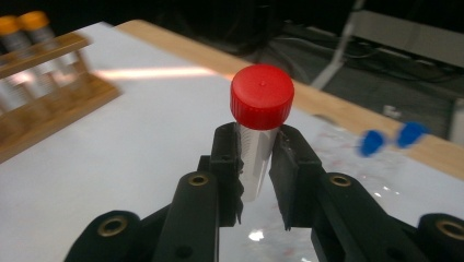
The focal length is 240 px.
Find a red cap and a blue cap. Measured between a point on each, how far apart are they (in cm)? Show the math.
Red cap: pixel (262, 86), depth ≈ 6.4 cm
Blue cap: pixel (413, 130), depth ≈ 18.5 cm
Offset in the image plane ≈ 13.5 cm
Depth offset = 18.5 - 6.4 = 12.1 cm
Distance = √(offset in the image plane² + depth offset²) = √(13.5² + 12.1²) = 18.1 cm
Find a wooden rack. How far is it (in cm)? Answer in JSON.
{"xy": [31, 122], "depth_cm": 31.0}
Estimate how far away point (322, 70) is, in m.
1.63
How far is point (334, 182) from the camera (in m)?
0.07
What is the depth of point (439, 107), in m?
1.40
